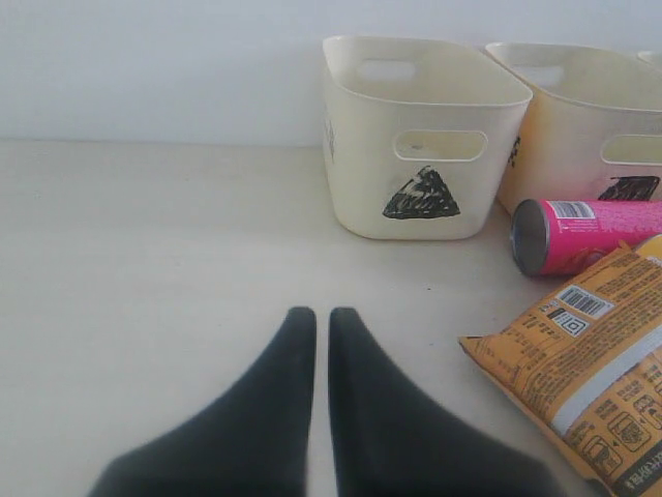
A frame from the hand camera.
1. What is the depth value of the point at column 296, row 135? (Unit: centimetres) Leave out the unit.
67.5
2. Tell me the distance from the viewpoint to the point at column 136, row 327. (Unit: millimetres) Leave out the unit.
380
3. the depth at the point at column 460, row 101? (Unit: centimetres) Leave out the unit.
59.8
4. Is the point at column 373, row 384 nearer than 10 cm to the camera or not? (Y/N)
Y
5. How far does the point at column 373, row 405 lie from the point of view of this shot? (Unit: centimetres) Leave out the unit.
7.3
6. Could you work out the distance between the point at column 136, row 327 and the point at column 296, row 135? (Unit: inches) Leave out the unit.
14.5
